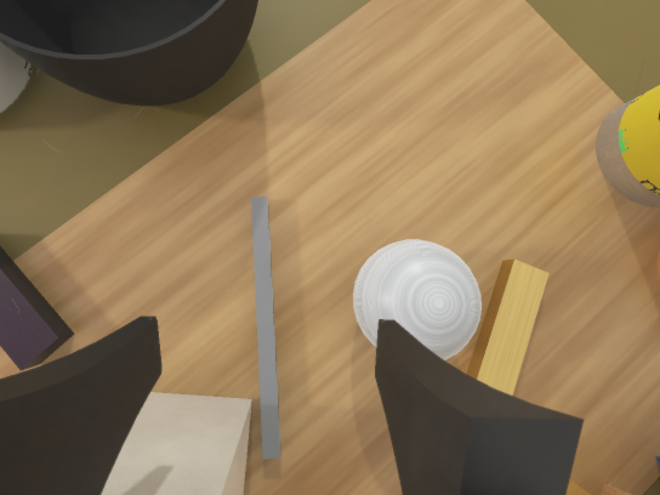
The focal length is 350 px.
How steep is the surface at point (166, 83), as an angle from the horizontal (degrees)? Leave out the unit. 82
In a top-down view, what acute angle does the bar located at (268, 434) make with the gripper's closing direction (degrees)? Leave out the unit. 86
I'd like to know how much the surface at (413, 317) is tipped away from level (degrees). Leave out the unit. 23
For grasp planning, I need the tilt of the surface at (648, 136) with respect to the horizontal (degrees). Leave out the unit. 90
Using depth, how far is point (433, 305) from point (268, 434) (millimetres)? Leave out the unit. 106
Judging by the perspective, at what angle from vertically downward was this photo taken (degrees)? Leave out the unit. 9
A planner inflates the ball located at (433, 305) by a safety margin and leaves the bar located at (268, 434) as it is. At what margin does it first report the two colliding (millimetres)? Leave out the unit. 42
